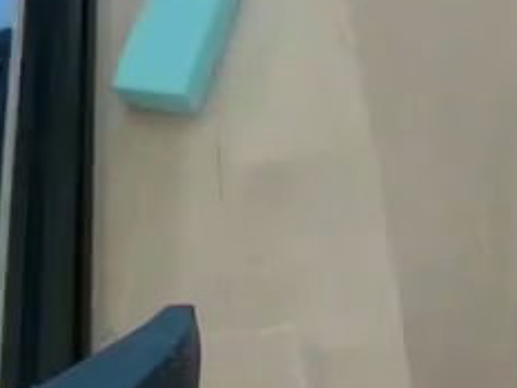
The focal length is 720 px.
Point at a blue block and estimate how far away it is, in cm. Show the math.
Position in the image: (174, 45)
Opposite edges: (139, 16), (224, 45)
Size in the image = √((224 - 139)² + (45 - 16)²) = 90 px
Real size ≈ 3.1 cm
Distance = focal length · real size / size in the image = 720 · 3.1 / 90 = 24.8 cm
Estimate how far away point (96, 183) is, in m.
0.25
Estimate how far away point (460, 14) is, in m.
0.25
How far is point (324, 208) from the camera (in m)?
0.23
